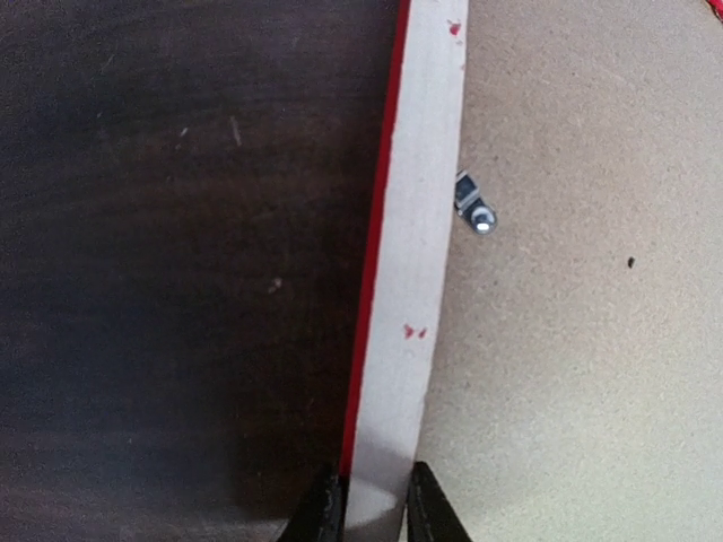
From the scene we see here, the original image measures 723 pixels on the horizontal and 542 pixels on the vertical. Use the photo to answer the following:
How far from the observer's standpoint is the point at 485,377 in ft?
0.31

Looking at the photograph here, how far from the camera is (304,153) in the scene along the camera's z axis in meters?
0.10

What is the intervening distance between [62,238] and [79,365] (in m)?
0.04

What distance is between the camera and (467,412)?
0.09 m

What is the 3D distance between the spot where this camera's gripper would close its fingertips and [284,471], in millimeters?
27

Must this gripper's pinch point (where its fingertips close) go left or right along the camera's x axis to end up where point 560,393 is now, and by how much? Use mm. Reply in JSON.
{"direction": "right", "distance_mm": 54}

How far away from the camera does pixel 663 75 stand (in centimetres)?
9.8

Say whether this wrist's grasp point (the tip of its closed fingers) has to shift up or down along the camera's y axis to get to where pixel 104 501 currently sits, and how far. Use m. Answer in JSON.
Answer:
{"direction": "down", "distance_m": 0.020}

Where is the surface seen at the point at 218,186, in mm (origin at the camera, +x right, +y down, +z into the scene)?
(-40, -25, 92)

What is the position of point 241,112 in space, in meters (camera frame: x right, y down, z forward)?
(-0.035, -0.046, 0.092)

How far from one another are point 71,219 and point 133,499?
0.292 ft

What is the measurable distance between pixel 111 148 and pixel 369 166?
0.246 ft

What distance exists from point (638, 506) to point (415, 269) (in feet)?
0.46

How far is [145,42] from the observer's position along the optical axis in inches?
3.36

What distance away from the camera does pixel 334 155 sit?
96 millimetres

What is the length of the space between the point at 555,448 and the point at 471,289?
59 millimetres

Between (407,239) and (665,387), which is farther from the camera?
(665,387)

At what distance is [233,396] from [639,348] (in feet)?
0.41

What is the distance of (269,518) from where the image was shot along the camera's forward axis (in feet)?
0.33

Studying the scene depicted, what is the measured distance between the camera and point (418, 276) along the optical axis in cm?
8.0

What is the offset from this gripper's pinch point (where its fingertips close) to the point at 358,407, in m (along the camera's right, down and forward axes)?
(-0.004, -0.025, -0.012)

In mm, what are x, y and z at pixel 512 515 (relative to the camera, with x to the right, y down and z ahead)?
(45, 74, 100)

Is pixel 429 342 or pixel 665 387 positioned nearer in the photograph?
pixel 429 342

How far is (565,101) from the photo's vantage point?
0.302 ft
